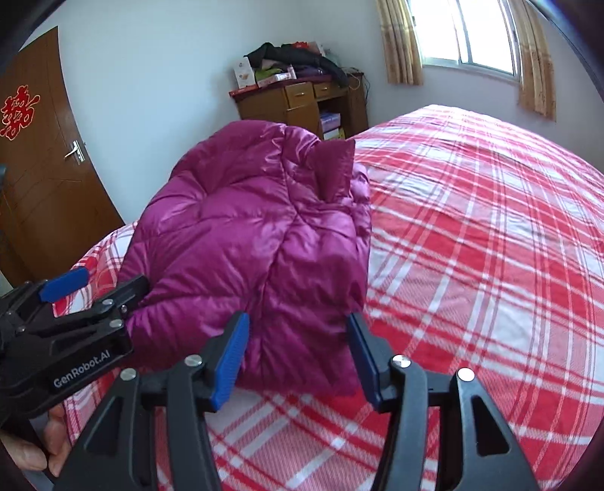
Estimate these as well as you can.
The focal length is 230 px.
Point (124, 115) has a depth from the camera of 102 centimetres.
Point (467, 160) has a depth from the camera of 34 centimetres.
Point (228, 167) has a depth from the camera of 22 centimetres.
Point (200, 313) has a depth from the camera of 12 centimetres.
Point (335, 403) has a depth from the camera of 12 centimetres.
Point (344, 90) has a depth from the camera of 158 centimetres.
